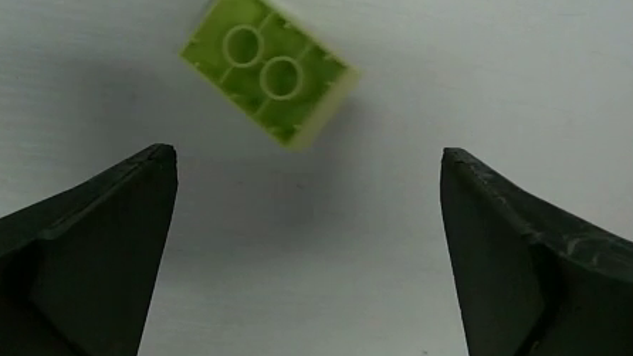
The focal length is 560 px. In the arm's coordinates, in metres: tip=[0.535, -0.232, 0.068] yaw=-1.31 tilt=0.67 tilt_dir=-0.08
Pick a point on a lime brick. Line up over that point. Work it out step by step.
Lime brick: at (270, 60)
Spot straight below the gripper: (293, 139)
Error right in the picture ≈ -0.005 m
Error up in the picture ≈ 0.022 m
Picture right, in the arm's axes = (cos(yaw), sin(yaw)) = (cos(-1.31), sin(-1.31)) = (0.258, -0.966)
Picture up, in the arm's axes = (-sin(yaw), cos(yaw)) = (0.966, 0.258)
Move = error right × picture right + error up × picture up = -0.005 × (0.258, -0.966) + 0.022 × (0.966, 0.258) = (0.020, 0.011) m
New position = tip + move = (0.535, -0.232) + (0.020, 0.011) = (0.555, -0.221) m
Distance to move = √(0.020² + 0.011²) = 0.023 m
Lined up already (within 0.02 m)? 0.023 ≥ 0.02, so no
